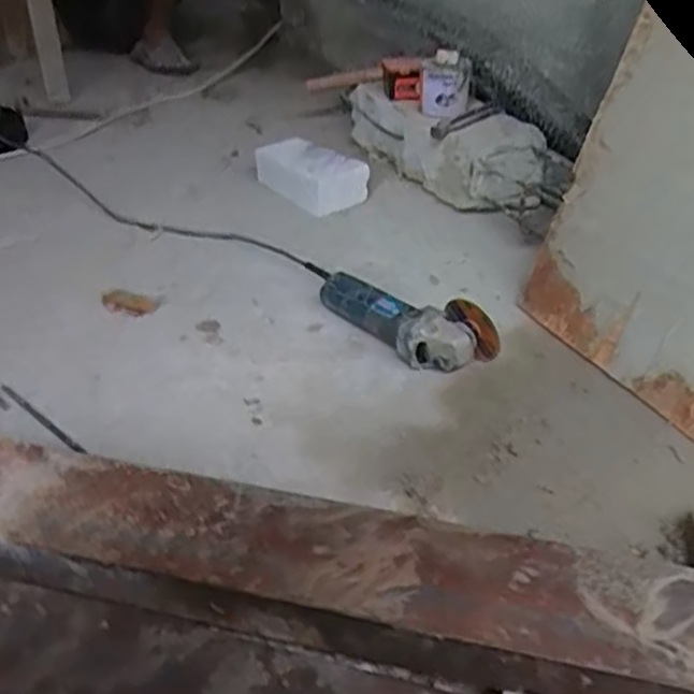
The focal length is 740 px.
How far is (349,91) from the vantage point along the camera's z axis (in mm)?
1660

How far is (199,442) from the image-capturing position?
0.866 meters

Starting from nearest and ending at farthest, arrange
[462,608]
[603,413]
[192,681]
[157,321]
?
[192,681] → [462,608] → [603,413] → [157,321]

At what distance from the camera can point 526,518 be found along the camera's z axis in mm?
795

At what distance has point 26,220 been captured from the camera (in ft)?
3.980

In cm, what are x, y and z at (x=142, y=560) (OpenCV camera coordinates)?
(-17.5, 18.2, 63.2)

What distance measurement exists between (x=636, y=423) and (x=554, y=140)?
551mm

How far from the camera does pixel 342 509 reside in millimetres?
680

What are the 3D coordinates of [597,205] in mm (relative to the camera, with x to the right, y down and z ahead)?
(329, -185, 972)

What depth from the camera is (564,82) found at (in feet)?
4.155

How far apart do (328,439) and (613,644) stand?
40.5 cm

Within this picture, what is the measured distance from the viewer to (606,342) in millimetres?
977

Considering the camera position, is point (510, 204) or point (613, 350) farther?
point (510, 204)

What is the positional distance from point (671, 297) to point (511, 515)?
34.4 cm

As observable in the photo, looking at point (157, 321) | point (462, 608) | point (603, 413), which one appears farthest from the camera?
point (157, 321)

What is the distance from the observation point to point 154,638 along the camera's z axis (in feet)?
1.696

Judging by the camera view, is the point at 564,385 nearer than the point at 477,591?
No

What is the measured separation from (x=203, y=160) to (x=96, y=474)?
965 millimetres

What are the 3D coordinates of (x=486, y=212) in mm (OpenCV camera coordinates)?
(245, -237, 1303)

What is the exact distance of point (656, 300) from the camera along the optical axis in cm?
91.7

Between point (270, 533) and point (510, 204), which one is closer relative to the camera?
point (270, 533)

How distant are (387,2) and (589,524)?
116.2 cm

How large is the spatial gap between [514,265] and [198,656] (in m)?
0.861
